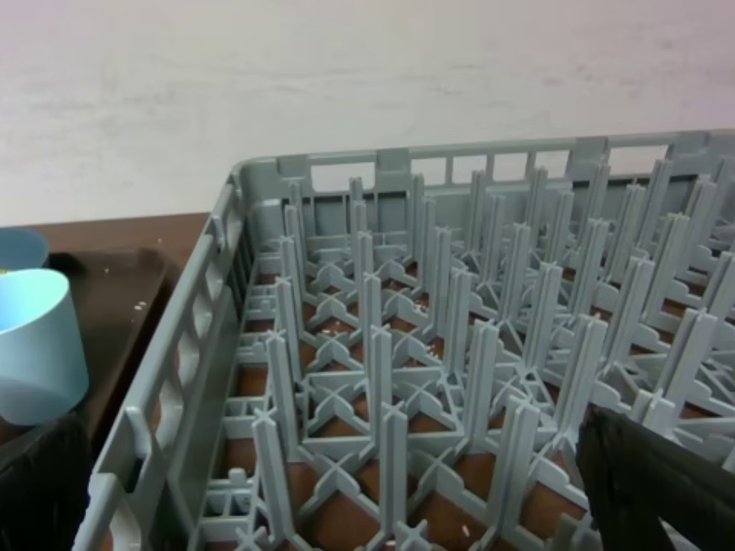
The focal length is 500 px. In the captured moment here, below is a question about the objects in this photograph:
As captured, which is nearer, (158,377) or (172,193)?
(158,377)

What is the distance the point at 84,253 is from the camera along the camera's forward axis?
0.48 meters

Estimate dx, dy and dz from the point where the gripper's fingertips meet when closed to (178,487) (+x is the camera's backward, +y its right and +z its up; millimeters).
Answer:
(-128, -79, -64)

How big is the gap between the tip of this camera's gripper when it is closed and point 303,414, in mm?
218

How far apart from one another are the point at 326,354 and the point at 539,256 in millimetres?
230

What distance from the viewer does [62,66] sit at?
1.649 feet

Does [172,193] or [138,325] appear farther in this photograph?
[172,193]

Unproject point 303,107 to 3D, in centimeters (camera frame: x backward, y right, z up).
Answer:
(-55.2, -7.2, 18.8)

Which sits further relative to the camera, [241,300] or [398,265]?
[398,265]

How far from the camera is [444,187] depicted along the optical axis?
19.31 inches

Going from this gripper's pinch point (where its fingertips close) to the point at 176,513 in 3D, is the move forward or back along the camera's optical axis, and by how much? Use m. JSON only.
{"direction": "forward", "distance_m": 0.130}

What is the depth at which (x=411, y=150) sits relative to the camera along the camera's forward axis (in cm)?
46.9

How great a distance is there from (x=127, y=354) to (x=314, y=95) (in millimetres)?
343

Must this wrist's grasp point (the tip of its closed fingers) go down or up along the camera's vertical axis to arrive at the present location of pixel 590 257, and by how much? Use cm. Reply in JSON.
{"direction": "up", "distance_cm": 4.7}

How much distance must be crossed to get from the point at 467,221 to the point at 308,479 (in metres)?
0.29

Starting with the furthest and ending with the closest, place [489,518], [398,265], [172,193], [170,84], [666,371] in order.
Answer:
1. [172,193]
2. [170,84]
3. [398,265]
4. [666,371]
5. [489,518]

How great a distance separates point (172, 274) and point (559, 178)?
1.271 ft

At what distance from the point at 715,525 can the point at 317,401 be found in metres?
0.27

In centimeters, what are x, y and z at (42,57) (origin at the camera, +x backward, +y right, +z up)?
(-49.6, -34.7, 23.3)

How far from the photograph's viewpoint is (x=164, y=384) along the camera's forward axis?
224mm

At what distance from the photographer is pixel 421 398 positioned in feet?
1.00

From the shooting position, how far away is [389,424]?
20.5 centimetres

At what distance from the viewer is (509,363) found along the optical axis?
1.122 feet

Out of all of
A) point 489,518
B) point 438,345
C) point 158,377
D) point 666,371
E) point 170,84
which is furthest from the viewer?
point 170,84

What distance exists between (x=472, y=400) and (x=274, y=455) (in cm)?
11.5

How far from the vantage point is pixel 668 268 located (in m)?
0.36

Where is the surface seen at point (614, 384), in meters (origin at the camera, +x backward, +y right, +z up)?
(-0.328, 0.155, -0.069)
